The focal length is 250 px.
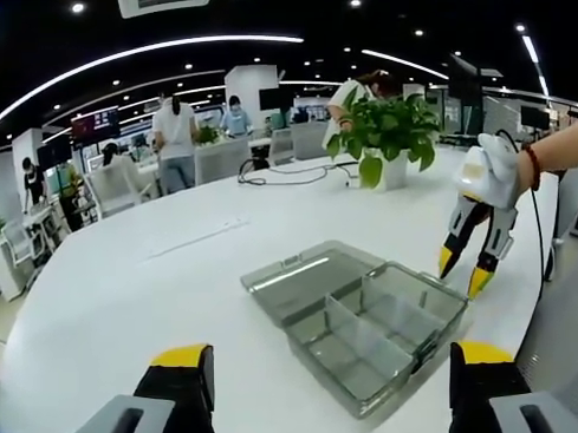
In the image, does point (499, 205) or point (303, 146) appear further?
point (303, 146)

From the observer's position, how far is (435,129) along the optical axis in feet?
1.972

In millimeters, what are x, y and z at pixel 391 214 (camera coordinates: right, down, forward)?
(237, -8, 544)

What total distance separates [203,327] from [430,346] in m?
0.264

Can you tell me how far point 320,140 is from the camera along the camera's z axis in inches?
94.58

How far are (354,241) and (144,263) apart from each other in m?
0.439

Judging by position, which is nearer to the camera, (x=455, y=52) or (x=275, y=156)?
(x=275, y=156)

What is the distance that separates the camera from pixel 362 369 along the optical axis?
20.0cm

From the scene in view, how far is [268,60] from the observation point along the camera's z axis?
500.1cm

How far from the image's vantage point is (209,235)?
555mm

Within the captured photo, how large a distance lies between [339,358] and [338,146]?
603mm

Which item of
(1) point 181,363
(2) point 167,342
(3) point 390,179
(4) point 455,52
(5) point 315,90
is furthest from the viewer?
(5) point 315,90

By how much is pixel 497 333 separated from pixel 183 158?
8.080 feet

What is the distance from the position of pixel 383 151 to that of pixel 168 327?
65.9 centimetres

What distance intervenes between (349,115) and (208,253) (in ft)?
1.925

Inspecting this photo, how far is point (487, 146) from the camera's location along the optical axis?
0.185 m

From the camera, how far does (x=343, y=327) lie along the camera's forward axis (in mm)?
231

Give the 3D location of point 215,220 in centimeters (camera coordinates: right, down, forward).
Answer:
(-19.6, 0.7, 64.5)

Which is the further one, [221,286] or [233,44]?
[233,44]

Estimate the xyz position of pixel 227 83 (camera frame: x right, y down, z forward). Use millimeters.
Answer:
(-1576, -3194, 5266)

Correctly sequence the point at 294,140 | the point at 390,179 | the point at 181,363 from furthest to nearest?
the point at 294,140 → the point at 390,179 → the point at 181,363

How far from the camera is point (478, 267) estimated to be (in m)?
0.240

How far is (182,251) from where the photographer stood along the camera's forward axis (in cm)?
49.8
